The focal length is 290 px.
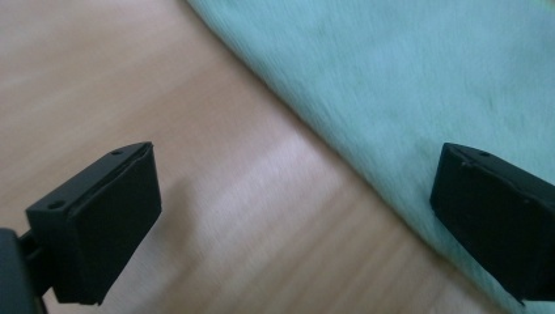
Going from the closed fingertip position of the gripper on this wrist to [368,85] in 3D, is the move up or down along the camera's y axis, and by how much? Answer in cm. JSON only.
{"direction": "up", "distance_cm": 3.1}

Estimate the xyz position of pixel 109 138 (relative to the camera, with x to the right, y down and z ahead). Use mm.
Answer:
(-68, -8, 115)

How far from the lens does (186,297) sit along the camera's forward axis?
0.094 m

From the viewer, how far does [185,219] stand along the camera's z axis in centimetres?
10.3

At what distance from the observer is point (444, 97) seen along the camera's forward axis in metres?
0.110

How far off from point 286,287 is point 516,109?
0.109 m

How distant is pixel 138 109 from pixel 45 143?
0.125 feet

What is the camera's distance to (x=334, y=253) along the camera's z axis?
0.326 feet

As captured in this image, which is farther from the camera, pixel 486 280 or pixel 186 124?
pixel 186 124

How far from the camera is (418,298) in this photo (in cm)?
9.4

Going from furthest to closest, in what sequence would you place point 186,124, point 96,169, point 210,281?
point 186,124 > point 210,281 > point 96,169

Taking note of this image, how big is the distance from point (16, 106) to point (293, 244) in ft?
0.422

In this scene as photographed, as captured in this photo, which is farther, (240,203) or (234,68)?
(234,68)

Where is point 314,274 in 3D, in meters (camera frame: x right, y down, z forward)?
(0.013, 0.040, 0.097)

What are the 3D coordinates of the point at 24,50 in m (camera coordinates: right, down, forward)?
(-0.117, -0.049, 0.130)

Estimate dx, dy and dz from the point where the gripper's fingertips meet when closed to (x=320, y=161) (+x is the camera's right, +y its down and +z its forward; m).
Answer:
(0.007, 0.000, 0.000)

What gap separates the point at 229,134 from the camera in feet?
0.380

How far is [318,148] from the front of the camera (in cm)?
11.4

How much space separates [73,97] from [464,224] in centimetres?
15.2

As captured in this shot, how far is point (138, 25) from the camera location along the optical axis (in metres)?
0.136

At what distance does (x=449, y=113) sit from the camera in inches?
4.19

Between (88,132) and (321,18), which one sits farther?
(321,18)

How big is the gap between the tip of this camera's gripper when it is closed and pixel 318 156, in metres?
0.007

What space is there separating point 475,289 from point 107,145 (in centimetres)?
14.5

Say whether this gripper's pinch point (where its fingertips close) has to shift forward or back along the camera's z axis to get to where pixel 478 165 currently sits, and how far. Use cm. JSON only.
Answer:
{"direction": "back", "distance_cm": 3.9}

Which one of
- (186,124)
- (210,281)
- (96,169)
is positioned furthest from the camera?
(186,124)

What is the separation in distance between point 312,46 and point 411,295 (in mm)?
108
